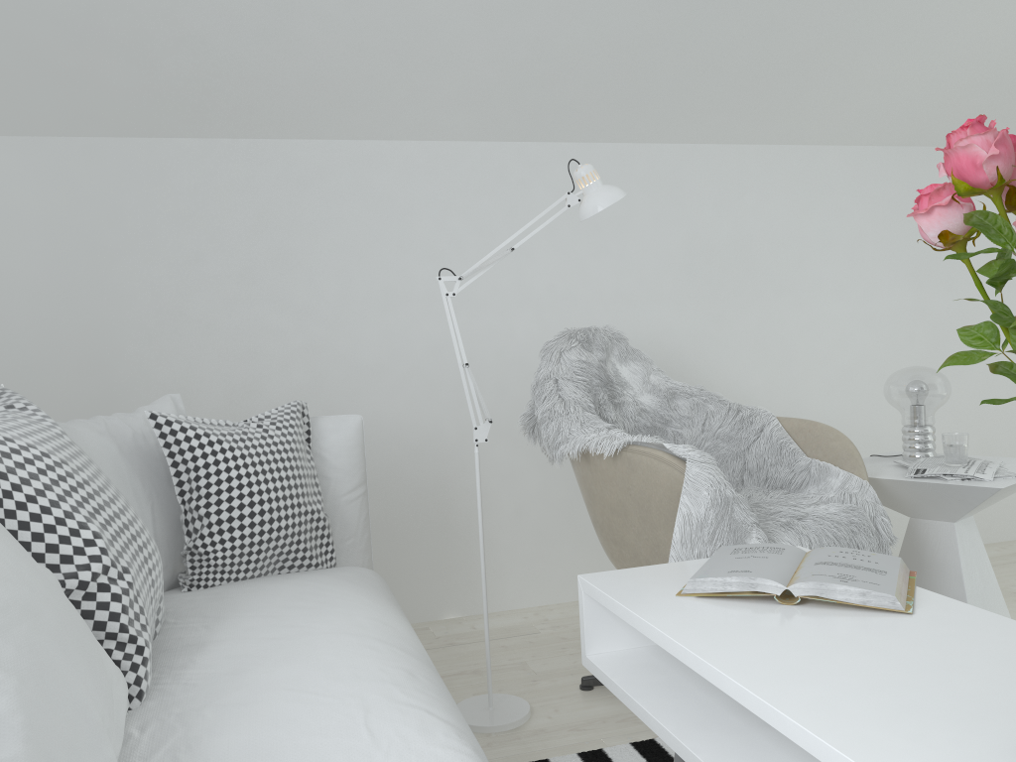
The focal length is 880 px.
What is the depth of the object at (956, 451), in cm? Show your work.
Endpoints: (955, 432), (955, 464)
True span ≈ 8.7 cm
Apparent span = 464 - 432 = 32 px
Distance from the camera = focal length · true span / apparent span = 880 · 8.7 / 32 = 239.2 cm
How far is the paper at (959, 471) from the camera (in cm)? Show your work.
Endpoints: (908, 471), (1011, 474)
True span ≈ 28.0 cm
Apparent span = √((1011 - 908)² + (474 - 471)²) = 103 px
Distance from the camera = focal length · true span / apparent span = 880 · 28.0 / 103 = 239.2 cm
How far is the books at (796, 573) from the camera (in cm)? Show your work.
Endpoints: (700, 567), (913, 582)
True span ≈ 34.3 cm
Apparent span = √((913 - 700)² + (582 - 567)²) = 214 px
Distance from the camera = focal length · true span / apparent span = 880 · 34.3 / 214 = 141.0 cm
